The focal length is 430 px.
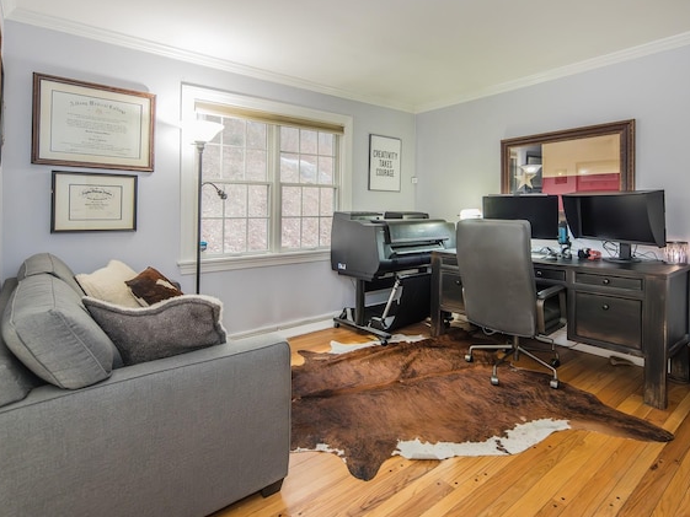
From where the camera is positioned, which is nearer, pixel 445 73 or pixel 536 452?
pixel 536 452

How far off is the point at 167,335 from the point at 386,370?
74.6 inches

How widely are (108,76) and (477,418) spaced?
330 centimetres

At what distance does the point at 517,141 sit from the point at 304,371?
2781 mm

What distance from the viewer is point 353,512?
5.53 ft

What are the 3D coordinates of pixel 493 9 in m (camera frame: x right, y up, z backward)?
(0.90, 1.50, -2.54)

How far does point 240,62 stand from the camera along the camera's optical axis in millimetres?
3536

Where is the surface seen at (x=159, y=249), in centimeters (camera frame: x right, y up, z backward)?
(-141, 7, -332)

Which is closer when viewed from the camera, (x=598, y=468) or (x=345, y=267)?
(x=598, y=468)

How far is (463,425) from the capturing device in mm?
2325

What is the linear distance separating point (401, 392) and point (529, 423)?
0.77 m

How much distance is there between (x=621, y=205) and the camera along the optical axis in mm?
2972

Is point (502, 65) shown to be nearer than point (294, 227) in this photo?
Yes

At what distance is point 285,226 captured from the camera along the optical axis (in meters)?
4.07

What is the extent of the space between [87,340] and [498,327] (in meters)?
2.40

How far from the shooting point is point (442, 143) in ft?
15.2

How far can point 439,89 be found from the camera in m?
4.19

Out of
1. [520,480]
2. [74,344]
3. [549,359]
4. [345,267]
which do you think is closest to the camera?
[74,344]

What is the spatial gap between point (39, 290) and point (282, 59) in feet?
8.64

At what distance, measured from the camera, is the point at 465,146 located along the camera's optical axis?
14.4 feet

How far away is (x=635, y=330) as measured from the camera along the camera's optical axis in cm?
262

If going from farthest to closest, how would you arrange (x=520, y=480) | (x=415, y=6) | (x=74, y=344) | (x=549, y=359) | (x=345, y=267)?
(x=345, y=267) → (x=549, y=359) → (x=415, y=6) → (x=520, y=480) → (x=74, y=344)

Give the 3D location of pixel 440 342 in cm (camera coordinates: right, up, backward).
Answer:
(85, -74, -374)
